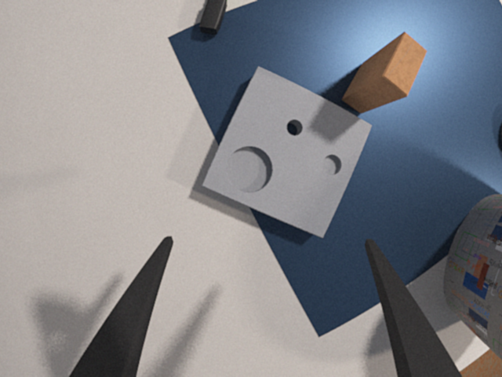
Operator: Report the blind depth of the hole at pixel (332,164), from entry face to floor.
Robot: Around 0.4 cm.
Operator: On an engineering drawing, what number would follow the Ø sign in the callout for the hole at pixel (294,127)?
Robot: Around 1.1 cm.
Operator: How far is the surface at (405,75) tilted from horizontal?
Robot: Around 0°.
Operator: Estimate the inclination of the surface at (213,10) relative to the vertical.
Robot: Around 90°.
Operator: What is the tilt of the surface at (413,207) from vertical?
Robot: Around 90°.
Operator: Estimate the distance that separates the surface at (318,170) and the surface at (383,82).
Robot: Around 6.9 cm.
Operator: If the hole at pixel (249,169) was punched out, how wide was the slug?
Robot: Around 2.9 cm.
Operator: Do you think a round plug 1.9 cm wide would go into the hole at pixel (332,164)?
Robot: No.
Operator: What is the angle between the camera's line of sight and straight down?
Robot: Around 6°.
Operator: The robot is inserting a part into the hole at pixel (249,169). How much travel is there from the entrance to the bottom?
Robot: Around 0.5 cm.
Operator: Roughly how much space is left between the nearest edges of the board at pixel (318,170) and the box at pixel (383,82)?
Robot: Around 0.9 cm.
